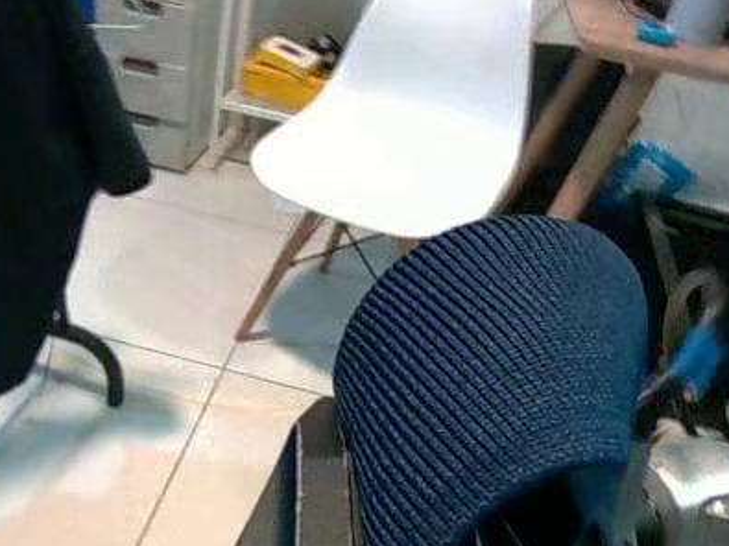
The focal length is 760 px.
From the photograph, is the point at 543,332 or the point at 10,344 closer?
the point at 543,332

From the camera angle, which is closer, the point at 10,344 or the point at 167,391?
the point at 10,344

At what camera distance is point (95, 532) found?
102.7 cm

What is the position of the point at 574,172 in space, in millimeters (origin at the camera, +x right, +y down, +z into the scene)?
(356, -170, 1315)

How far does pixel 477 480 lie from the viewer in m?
0.071

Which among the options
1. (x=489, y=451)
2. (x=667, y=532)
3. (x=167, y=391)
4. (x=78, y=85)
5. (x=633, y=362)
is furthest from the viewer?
(x=167, y=391)

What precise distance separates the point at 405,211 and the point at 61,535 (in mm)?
715

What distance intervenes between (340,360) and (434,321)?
0.78 inches

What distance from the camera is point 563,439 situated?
0.074 m

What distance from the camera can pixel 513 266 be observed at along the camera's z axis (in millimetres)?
88

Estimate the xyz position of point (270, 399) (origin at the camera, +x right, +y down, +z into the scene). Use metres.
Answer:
(-0.171, 0.229, 1.341)

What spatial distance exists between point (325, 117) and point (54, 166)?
2.143 feet

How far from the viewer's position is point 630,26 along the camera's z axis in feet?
4.185

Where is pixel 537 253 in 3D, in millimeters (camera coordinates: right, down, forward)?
(21, -2, 92)

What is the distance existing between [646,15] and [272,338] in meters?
0.893

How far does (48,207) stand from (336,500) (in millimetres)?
903

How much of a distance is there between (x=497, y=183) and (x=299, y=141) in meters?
0.355

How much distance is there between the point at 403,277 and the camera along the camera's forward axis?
0.309ft

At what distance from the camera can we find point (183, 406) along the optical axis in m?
1.281

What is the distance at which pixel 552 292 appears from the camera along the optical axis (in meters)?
0.087

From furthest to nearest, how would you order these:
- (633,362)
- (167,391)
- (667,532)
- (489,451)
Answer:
(167,391)
(667,532)
(633,362)
(489,451)

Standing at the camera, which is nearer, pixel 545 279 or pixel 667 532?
pixel 545 279

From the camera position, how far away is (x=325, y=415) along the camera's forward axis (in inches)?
3.40
